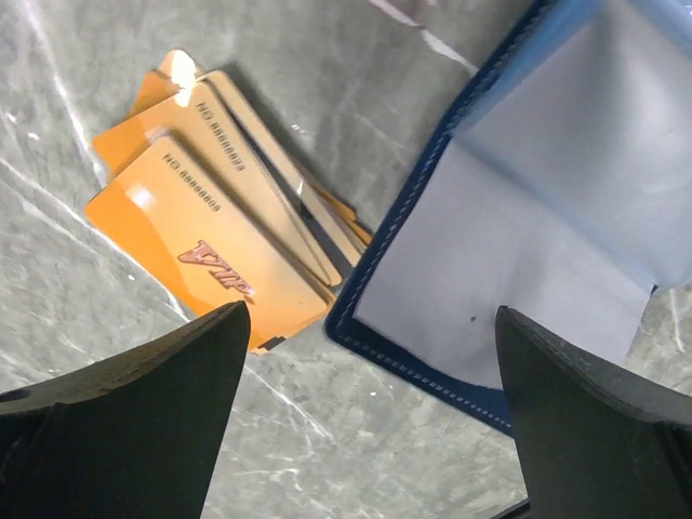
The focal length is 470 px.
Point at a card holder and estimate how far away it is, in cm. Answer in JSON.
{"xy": [640, 137], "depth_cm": 13.1}
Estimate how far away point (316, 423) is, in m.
0.255
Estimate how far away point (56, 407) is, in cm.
6.7
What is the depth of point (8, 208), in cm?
19.7
